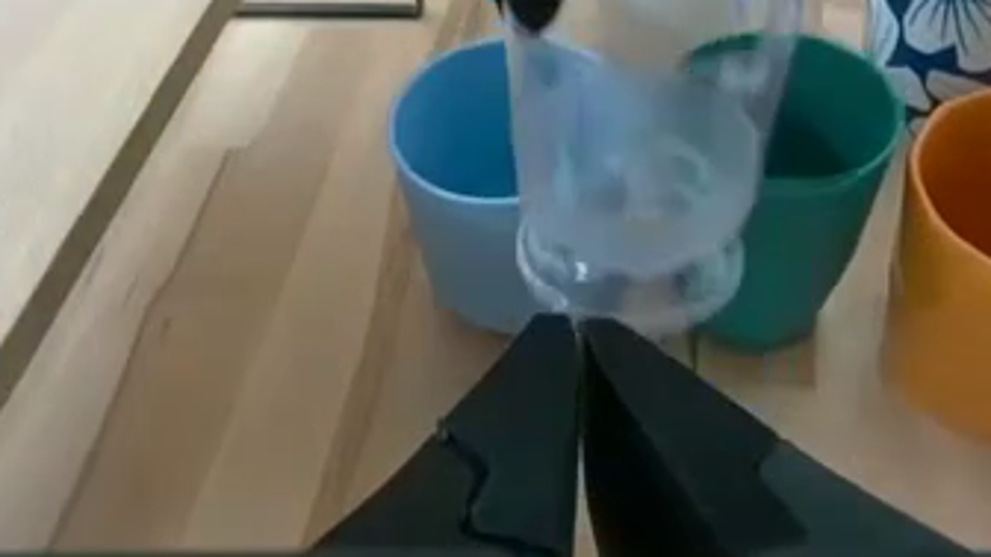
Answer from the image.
**Question:** From the viewpoint of someone standing in front of the camera but facing away from the lens, on which side, left or right, does the dark green cup seen at x=839, y=119 sit relative to the light blue cup seen at x=452, y=122? Return JSON.
**Answer:** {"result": "right"}

**Question:** If the dark green cup seen at x=839, y=119 were dragged vertically to the bottom of the photo, would the bottom-right quarter contain it? Return JSON.
**Answer:** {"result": "yes"}

